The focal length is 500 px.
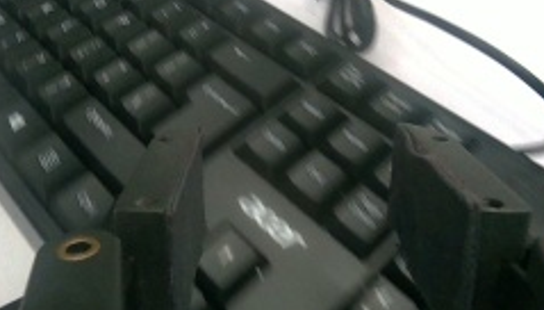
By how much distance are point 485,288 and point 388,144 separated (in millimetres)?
92

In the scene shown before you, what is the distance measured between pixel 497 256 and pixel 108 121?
0.135m

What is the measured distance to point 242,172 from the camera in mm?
162

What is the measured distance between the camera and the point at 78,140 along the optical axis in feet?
0.550

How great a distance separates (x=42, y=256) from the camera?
0.067 metres

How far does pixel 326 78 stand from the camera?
18.0 cm

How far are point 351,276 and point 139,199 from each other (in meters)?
0.082

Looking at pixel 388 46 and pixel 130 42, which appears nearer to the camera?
pixel 130 42

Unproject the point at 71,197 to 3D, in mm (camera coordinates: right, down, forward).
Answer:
(-63, 13, 153)

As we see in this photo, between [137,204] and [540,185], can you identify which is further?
[540,185]

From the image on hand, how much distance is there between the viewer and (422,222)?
90mm

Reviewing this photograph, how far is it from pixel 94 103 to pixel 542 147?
163 mm

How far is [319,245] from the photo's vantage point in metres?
0.146

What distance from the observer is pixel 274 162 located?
0.159 m

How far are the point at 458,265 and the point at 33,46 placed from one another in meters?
0.184

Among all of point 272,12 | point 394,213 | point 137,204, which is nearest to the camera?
point 137,204

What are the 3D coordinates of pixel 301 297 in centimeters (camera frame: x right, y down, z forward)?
(0.8, 3.9, 13.7)

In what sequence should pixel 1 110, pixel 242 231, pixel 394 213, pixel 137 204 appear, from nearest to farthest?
pixel 137 204 → pixel 394 213 → pixel 242 231 → pixel 1 110

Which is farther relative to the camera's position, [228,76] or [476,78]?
[476,78]

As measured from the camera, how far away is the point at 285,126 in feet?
0.561

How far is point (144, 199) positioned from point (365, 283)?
0.083m

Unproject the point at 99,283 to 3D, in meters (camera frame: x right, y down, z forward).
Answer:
(-0.022, 0.016, 0.063)

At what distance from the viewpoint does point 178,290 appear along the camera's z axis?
0.079 metres
